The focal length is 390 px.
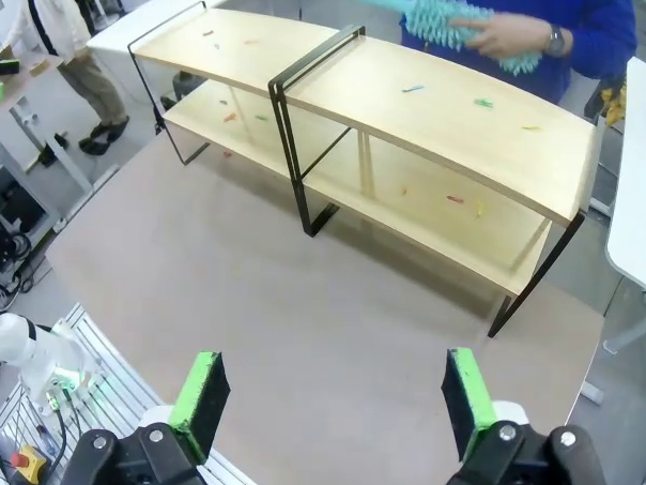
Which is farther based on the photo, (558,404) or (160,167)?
(160,167)

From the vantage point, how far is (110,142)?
246.2 cm

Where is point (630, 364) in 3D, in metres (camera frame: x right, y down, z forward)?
(1.325, 0.516, 1.232)

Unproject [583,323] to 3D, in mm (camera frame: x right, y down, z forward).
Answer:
(490, 150, 602)

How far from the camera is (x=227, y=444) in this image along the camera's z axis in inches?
22.84

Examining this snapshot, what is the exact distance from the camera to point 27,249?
1811 millimetres

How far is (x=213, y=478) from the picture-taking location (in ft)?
2.19

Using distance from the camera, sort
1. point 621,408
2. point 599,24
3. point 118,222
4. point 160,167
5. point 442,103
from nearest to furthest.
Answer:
point 442,103 → point 599,24 → point 118,222 → point 160,167 → point 621,408

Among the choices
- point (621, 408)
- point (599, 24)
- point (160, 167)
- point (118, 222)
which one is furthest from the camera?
point (621, 408)

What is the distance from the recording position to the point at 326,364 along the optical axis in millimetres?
638

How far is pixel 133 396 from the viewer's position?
775mm

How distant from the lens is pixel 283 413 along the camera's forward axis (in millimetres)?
600

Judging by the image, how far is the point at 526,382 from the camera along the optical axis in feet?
1.86

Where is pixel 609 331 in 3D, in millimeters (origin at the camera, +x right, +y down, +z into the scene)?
(1226, 372, 1310)

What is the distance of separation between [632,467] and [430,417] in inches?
51.43

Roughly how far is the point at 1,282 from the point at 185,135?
1.79 metres

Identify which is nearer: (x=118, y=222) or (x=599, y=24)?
(x=599, y=24)

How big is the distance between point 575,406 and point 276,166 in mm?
1424

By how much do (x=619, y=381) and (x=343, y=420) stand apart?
4.571 ft

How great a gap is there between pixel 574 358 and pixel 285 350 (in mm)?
528

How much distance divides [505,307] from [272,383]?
1.429 feet

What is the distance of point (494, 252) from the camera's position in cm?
52.9

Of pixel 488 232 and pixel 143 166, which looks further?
pixel 143 166
